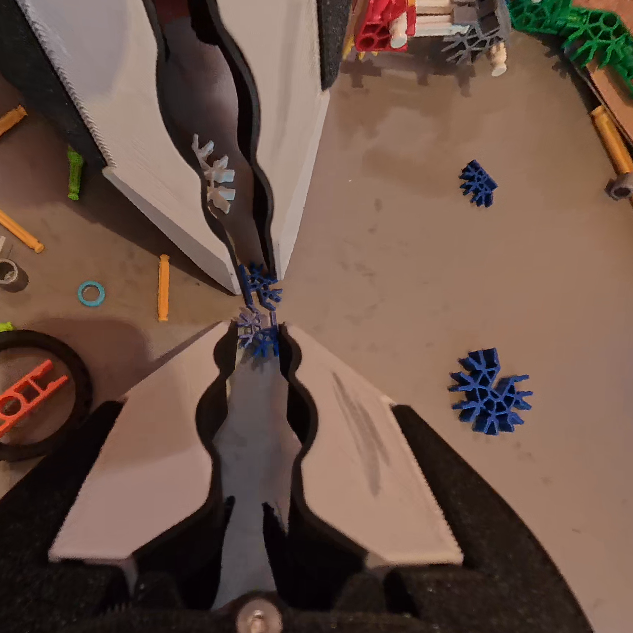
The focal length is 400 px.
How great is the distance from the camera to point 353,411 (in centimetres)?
9.3

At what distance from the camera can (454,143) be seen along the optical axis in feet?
0.70

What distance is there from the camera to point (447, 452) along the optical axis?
0.08 metres

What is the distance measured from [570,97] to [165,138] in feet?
0.74

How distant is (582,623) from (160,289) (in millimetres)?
143

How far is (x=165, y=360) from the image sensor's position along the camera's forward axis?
0.14 metres

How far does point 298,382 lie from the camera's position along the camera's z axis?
10.3cm

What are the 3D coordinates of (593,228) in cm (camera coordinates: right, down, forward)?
(13.6, -4.0, 23.3)

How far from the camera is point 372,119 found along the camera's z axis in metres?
0.20

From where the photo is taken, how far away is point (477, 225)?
8.22 inches

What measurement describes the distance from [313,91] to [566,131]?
178 mm

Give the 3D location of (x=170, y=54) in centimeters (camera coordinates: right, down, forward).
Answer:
(-6.3, -10.6, 17.4)

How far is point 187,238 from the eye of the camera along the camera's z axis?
129 millimetres

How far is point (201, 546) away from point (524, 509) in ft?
0.56

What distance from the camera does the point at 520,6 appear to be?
23.2 centimetres

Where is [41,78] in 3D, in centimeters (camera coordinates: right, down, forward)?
(-6.5, -5.4, 9.2)
